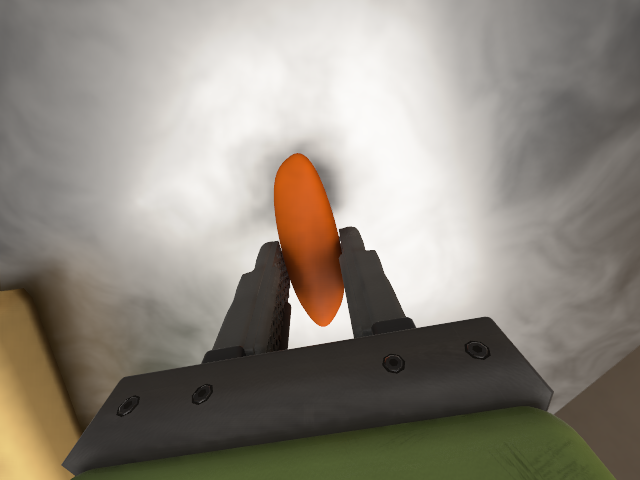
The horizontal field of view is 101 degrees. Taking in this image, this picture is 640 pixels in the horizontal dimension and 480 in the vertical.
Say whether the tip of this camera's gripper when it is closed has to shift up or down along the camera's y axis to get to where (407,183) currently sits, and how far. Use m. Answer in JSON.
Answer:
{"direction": "up", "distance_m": 0.047}

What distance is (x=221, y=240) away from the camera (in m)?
0.190

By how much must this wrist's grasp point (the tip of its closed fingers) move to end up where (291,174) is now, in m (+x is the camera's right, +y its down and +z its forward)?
(-0.010, -0.040, -0.026)

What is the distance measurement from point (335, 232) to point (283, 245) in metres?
0.028

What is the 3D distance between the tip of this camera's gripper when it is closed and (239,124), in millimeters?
89

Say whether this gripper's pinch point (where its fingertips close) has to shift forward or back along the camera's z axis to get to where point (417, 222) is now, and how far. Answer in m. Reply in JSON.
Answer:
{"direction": "forward", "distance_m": 0.036}

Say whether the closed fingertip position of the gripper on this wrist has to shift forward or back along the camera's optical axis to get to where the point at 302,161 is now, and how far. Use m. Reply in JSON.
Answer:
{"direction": "back", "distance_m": 0.028}

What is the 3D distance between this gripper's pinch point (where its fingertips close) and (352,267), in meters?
0.047

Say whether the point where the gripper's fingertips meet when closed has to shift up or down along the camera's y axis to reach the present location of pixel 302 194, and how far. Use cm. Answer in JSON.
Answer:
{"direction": "up", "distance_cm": 3.1}

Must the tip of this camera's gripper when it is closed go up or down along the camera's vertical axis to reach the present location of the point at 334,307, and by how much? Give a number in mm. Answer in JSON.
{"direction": "down", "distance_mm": 29}

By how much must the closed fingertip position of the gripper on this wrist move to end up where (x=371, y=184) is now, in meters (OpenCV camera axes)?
(0.038, -0.046, 0.022)

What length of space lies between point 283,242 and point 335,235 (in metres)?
0.027

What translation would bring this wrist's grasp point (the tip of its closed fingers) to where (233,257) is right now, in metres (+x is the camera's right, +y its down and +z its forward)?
(-0.061, 0.004, 0.043)

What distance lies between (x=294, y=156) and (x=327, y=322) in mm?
92

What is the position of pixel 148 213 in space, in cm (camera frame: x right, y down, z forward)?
(-11.6, -1.8, 17.9)

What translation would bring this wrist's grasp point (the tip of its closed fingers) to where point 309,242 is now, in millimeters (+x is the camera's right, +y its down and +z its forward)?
(-1, -8, -22)

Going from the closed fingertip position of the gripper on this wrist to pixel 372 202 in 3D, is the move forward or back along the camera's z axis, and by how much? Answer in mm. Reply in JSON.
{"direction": "forward", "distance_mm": 28}

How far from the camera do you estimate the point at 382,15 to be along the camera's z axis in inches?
5.34

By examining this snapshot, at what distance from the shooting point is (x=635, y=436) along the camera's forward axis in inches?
40.71

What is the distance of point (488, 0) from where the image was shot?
0.134 metres
